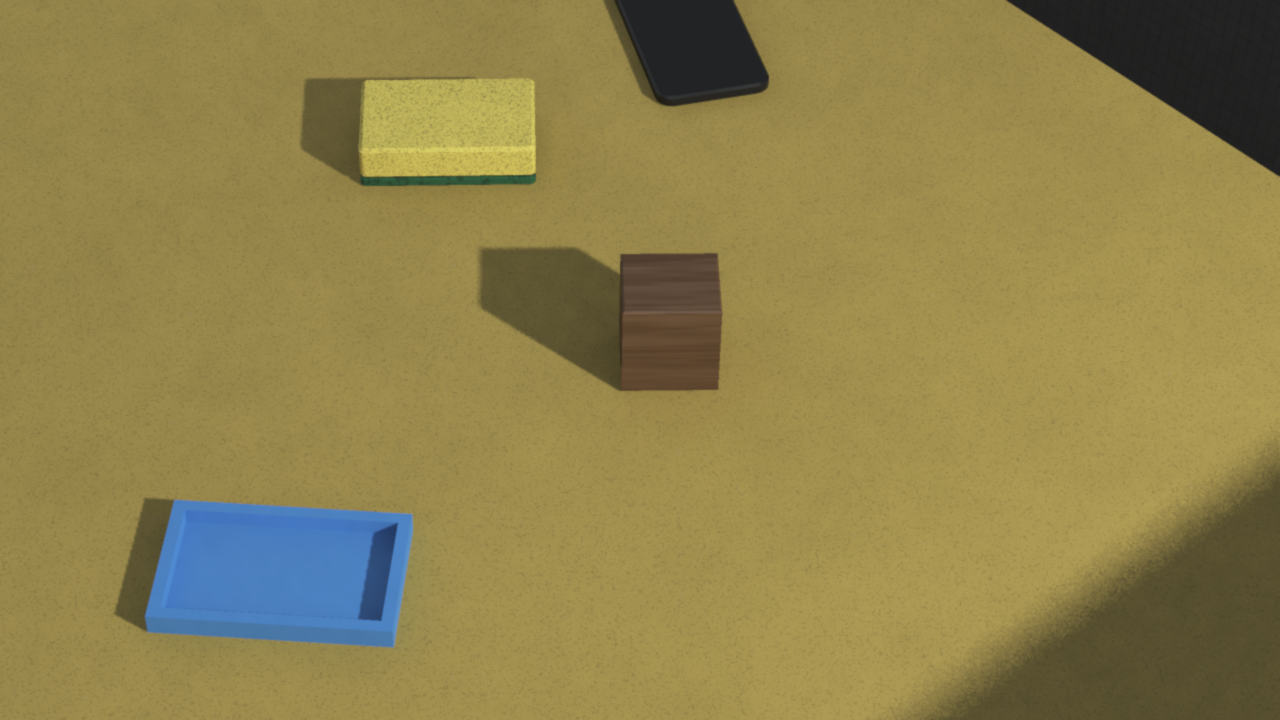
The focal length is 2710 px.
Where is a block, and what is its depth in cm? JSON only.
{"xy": [670, 321], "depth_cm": 137.6}
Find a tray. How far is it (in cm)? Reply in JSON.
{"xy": [281, 573], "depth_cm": 131.5}
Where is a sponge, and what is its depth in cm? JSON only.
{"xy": [447, 132], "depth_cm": 151.5}
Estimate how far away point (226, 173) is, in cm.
152.8
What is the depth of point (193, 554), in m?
1.32
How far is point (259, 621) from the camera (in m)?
1.28
